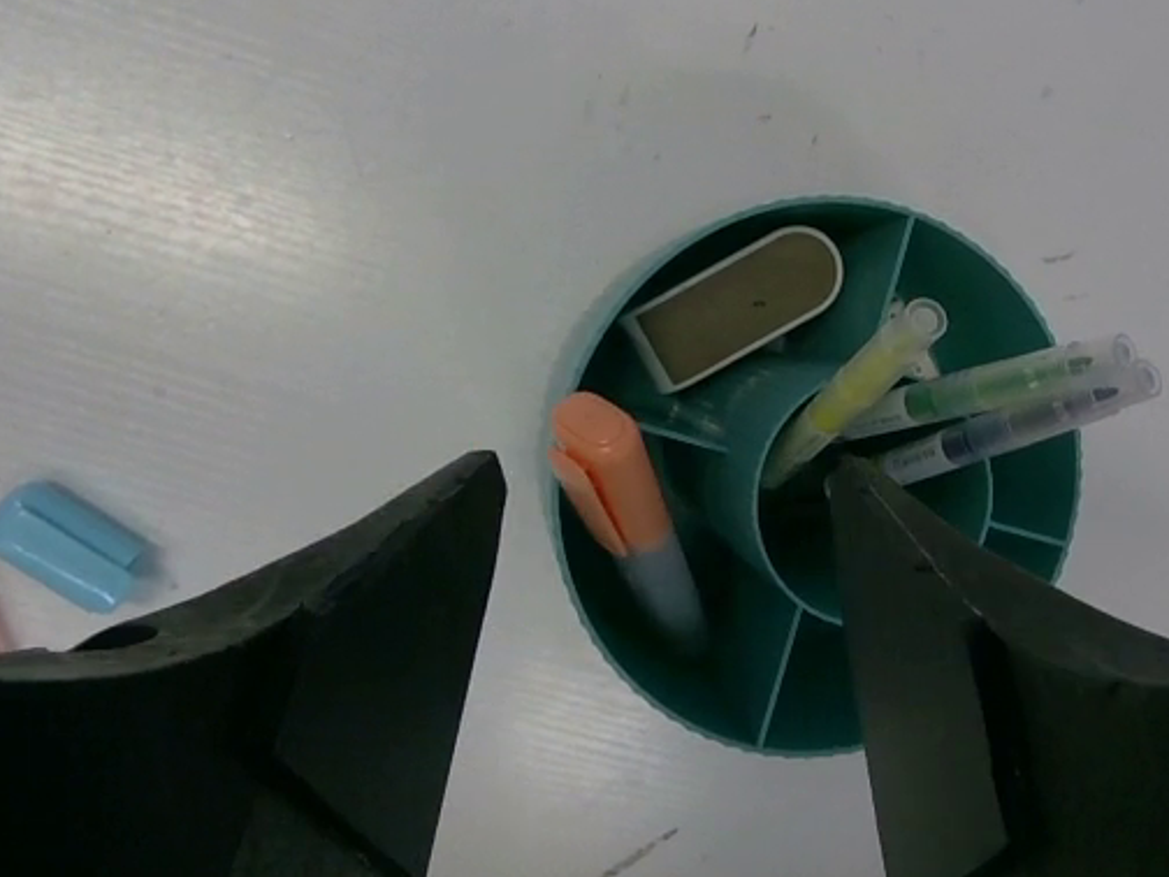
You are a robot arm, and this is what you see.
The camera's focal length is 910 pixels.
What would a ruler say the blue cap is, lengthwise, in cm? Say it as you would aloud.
Four centimetres.
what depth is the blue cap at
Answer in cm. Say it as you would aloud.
Twenty-seven centimetres.
